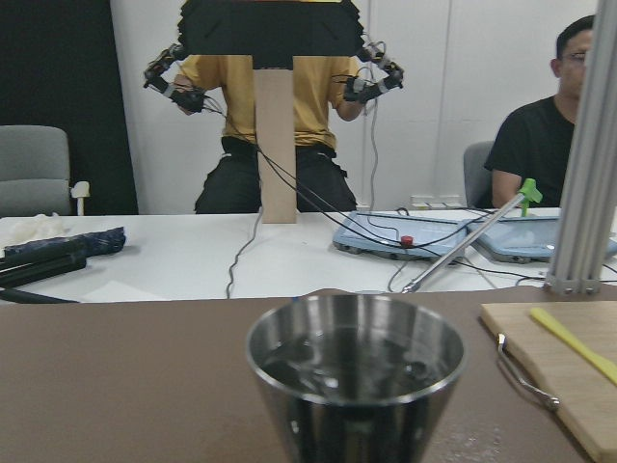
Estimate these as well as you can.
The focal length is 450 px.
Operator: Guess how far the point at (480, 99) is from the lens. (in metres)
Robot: around 2.475 m
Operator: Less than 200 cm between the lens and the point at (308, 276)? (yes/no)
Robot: yes
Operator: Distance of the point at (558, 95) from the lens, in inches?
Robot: around 62.1 in
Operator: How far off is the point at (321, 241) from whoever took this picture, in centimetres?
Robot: around 110.2 cm
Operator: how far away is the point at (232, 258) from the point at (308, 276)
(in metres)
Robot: around 0.189 m
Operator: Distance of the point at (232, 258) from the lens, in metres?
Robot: around 0.999 m
